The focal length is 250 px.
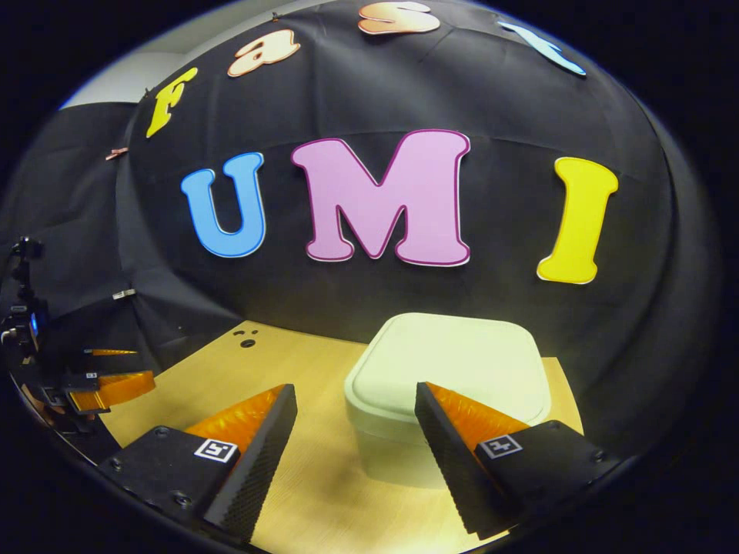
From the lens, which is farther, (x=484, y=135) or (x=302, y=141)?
(x=302, y=141)

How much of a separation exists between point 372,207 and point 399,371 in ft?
1.139

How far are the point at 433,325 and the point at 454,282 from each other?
0.671 ft

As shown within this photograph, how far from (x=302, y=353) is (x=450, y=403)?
63.2 cm

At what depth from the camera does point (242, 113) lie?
409 millimetres

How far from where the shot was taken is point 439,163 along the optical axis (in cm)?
38.3

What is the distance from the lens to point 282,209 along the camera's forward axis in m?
0.517

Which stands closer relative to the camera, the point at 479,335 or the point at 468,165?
the point at 479,335

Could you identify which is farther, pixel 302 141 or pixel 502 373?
pixel 302 141

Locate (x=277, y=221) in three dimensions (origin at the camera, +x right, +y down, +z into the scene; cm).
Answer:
(-21.1, -14.9, 53.5)

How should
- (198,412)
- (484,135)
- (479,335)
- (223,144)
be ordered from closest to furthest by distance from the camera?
(479,335), (484,135), (198,412), (223,144)

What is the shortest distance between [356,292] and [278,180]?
34.6 centimetres

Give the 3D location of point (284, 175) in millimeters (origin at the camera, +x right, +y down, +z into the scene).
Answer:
(-180, -254, 473)

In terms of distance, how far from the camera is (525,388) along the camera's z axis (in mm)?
174

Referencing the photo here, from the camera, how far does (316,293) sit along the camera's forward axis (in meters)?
0.629

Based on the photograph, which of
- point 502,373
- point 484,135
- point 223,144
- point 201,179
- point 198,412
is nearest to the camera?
point 502,373

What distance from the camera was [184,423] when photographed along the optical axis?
341 mm

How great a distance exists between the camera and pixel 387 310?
1.933ft

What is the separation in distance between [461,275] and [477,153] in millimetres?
274

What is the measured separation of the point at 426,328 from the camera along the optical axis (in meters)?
0.315

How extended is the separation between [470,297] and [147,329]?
1.128 meters

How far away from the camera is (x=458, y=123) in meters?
0.338

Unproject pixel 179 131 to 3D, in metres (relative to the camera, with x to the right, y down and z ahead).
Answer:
(-0.553, -0.511, 0.440)
